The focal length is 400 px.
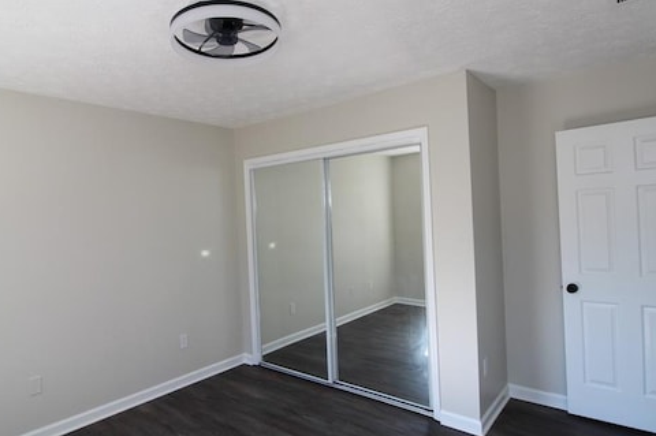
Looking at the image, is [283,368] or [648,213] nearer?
[648,213]

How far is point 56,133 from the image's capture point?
9.11ft

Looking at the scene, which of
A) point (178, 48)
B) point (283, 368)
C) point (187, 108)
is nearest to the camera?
point (178, 48)

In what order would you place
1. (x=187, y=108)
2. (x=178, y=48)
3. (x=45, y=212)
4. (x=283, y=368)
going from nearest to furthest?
(x=178, y=48), (x=45, y=212), (x=187, y=108), (x=283, y=368)

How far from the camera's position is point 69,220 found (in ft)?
9.26

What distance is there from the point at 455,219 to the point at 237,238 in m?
2.31

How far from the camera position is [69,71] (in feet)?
7.66

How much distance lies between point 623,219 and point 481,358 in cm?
134

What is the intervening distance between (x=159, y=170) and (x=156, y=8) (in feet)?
6.43

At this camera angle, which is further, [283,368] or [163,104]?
[283,368]

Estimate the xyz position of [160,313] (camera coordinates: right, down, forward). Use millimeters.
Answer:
(-1517, 864, 3411)

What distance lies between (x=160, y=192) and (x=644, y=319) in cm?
377

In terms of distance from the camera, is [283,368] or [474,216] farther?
[283,368]

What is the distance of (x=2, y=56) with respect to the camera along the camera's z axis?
6.76 ft

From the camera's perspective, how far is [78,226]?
288 centimetres

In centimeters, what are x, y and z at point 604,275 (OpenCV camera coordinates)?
(191, 40, 297)

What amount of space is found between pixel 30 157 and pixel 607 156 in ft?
13.3

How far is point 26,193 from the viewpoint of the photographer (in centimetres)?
261

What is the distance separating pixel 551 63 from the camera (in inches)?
111

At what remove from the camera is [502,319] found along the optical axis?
10.9ft

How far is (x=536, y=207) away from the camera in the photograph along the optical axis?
10.8 ft

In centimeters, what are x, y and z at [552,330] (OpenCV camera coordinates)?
(171, 87, 324)

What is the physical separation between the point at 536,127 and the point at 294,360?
9.68 feet
